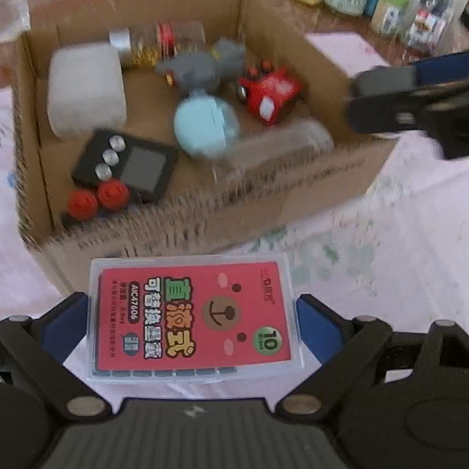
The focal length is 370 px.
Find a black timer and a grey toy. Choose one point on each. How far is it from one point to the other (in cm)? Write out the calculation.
Black timer: pixel (142, 164), depth: about 26.2 cm
Grey toy: pixel (193, 70), depth: about 28.5 cm
Gap in the image plane: about 8.9 cm
Depth gap = 28.5 - 26.2 = 2.3 cm
Straight-line distance = sqrt(gap in the image plane^2 + depth gap^2) = sqrt(8.9^2 + 2.3^2) = 9.2 cm
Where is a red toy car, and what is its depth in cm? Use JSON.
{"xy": [270, 91], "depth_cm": 28.4}
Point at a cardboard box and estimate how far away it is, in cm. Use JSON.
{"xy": [202, 215], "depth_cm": 20.0}
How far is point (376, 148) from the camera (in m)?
0.221
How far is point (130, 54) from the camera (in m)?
0.322
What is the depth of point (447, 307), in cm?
23.9
